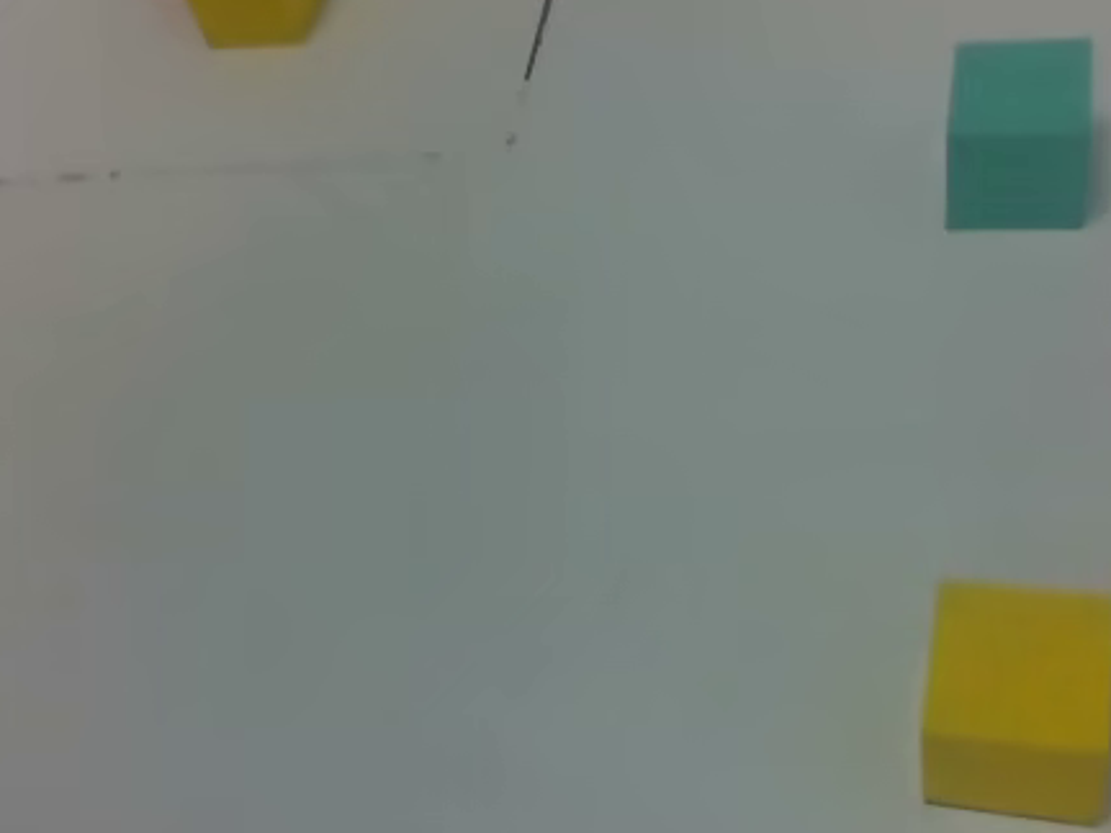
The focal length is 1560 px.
Operator: Determine whether the teal block at pixel (1017, 134) is narrower than 9 centimeters. Reply YES or NO.
Robot: YES
Operator: If you measured from the camera, would the yellow block at pixel (1024, 700) or the teal block at pixel (1017, 134) be closer?
Robot: yellow block
